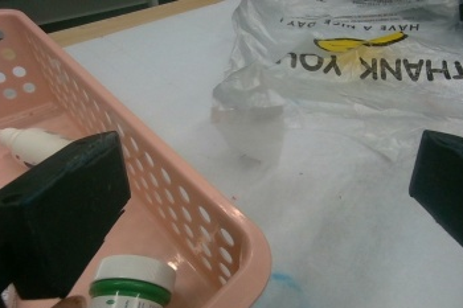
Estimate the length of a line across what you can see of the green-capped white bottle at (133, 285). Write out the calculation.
Physical span ≈ 3.8 cm
Opposite edges: (90, 285), (173, 285)
Span in the image = 173 - 90 = 83 px
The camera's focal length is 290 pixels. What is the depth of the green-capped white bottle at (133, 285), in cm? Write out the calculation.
Distance = focal length × physical span / span in the image = 290 × 3.8 / 83 = 13.3 cm
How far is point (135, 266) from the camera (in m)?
0.136
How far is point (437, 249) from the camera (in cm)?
19.7
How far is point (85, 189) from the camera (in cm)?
6.6
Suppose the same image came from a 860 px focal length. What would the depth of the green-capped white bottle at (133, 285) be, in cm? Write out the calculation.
Distance = focal length × physical span / span in the image = 860 × 3.8 / 83 = 39.4 cm
